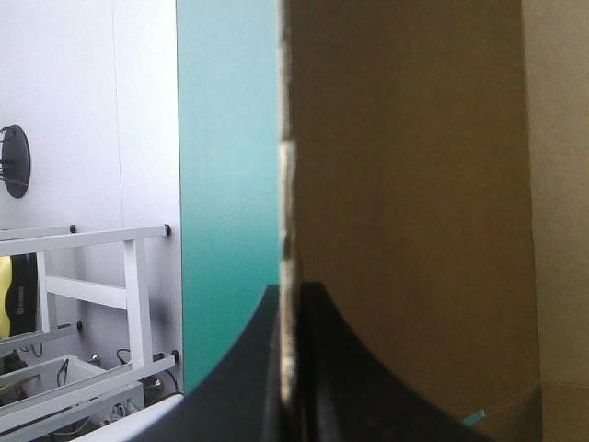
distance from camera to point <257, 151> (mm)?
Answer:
Approx. 513 mm
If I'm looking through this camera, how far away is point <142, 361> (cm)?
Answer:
Approx. 168.7 cm
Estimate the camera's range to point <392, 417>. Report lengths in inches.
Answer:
Approx. 2.5 in
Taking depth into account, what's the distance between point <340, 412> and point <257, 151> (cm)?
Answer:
Approx. 45.8 cm
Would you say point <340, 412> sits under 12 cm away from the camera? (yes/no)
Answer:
Yes
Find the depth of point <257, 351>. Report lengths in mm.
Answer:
Approx. 84 mm
